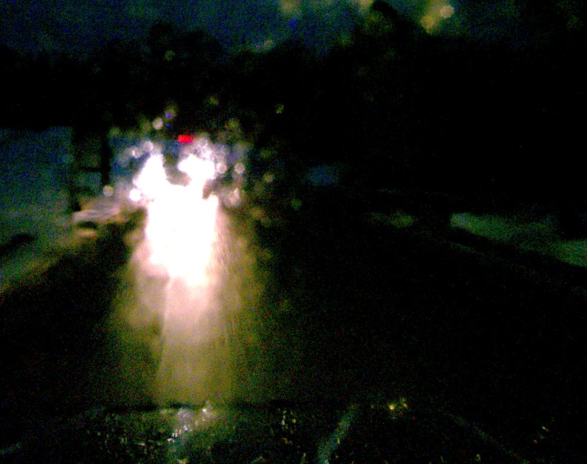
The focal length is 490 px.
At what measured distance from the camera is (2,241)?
886 cm

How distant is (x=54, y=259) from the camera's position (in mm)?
7288

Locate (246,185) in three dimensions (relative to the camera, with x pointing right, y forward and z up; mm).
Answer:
(-1954, 21113, 1943)

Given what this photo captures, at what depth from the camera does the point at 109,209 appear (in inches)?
518

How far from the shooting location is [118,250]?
8.29 m

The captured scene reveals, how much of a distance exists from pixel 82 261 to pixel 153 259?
1.12 meters

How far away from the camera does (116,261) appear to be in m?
7.46

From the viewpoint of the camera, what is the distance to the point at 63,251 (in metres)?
7.77

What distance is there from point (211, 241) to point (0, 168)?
1529 cm

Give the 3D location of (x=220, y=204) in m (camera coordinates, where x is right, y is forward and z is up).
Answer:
(-2.03, 13.87, 0.72)

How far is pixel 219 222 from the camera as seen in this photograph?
10.7 metres

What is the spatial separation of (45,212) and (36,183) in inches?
231

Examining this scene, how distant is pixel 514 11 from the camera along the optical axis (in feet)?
26.0

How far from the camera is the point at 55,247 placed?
26.7 feet

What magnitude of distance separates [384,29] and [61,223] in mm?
21570

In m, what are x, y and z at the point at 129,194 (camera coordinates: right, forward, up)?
(-5.78, 16.95, 1.27)
